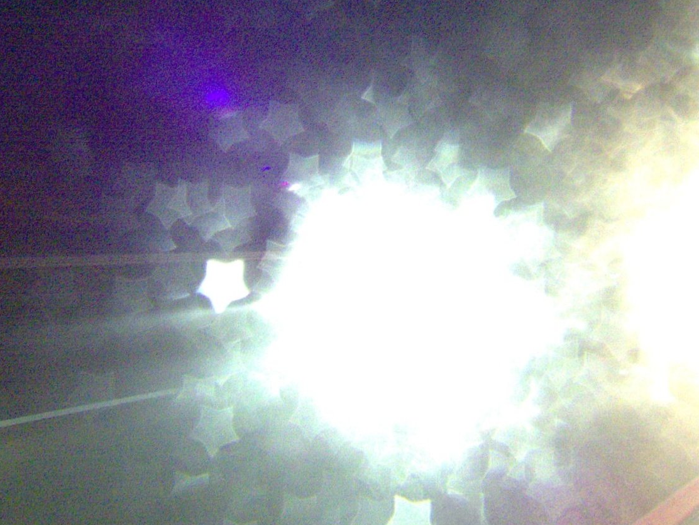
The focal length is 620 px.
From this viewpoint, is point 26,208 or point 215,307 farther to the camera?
point 26,208

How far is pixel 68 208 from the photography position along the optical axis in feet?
92.4

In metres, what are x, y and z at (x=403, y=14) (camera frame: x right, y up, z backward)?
(0.12, 0.54, -1.39)

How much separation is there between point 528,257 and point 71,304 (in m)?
9.41

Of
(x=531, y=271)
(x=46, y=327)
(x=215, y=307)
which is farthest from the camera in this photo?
(x=215, y=307)

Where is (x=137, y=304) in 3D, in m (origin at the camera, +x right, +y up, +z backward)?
(-4.01, -0.75, -11.67)

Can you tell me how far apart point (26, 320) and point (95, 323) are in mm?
1372

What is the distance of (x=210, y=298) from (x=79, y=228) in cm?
2051

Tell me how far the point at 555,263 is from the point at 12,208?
2666 cm

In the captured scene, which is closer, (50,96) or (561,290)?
(561,290)

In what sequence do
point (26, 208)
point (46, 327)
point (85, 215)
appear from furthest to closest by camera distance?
point (85, 215) > point (26, 208) > point (46, 327)

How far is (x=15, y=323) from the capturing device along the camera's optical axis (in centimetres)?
903

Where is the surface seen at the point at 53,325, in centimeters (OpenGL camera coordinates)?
(-422, -85, -872)

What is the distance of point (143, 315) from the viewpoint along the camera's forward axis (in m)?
9.72

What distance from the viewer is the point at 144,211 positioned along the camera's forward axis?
93.5 feet

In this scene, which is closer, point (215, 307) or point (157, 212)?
point (215, 307)

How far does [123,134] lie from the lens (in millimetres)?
29323

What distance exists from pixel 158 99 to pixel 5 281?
1323 cm

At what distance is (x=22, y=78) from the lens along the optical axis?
29.4 m

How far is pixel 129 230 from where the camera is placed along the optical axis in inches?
1088

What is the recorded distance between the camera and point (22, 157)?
208 feet

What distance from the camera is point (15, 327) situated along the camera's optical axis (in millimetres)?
8407

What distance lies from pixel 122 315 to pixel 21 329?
165cm
